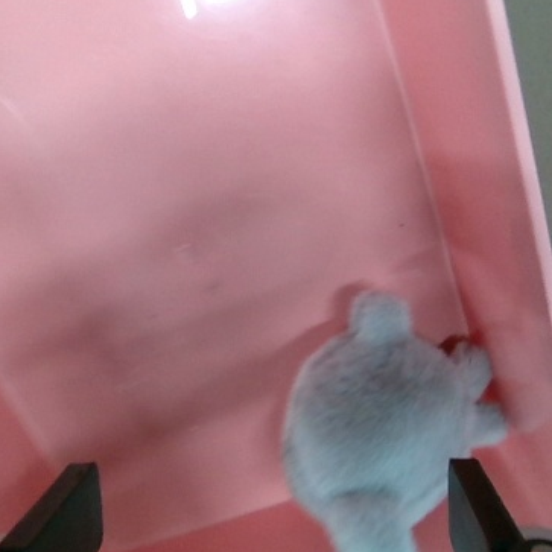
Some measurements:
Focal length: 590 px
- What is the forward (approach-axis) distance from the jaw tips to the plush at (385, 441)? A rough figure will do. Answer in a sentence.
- The forward distance from the fingertips along the gripper's pointing direction to the plush at (385, 441) is 6 centimeters.
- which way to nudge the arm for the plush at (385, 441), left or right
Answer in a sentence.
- Compared with the jaws, the plush at (385, 441) is off to the right.
